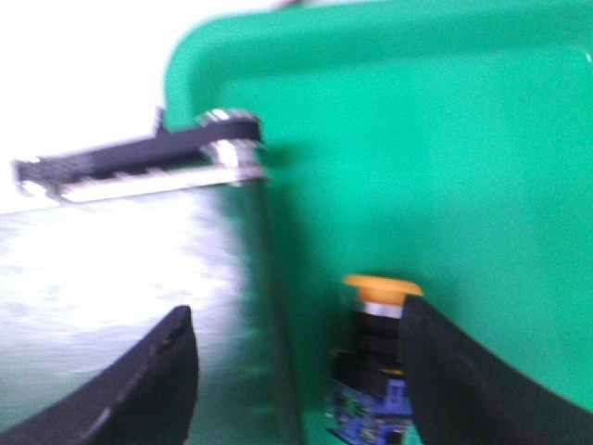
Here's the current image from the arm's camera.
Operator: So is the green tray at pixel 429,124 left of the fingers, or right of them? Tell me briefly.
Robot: Should be right.
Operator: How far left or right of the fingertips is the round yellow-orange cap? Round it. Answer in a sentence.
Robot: My estimate is 4 centimeters right.
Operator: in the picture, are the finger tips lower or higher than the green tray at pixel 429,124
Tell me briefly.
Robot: The finger tips are lower in the picture.
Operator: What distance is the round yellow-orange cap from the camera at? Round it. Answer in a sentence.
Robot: I'd say 22 centimeters.
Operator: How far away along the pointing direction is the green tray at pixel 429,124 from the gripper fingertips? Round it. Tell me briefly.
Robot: 16 centimeters more.
